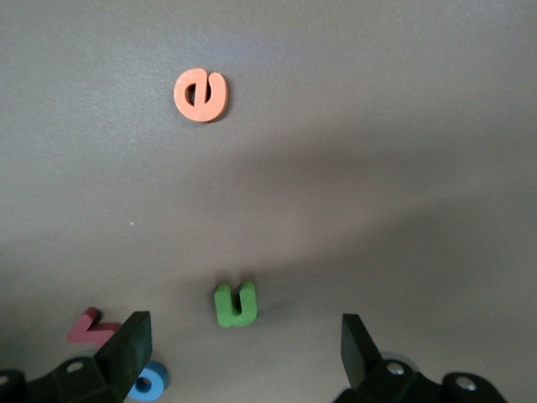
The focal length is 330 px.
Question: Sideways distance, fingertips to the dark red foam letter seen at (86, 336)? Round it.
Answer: left by 10 centimeters

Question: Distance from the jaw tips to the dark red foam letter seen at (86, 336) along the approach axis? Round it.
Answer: 2 centimeters

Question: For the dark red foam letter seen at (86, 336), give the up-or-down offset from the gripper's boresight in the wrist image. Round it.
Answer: down by 2 centimeters

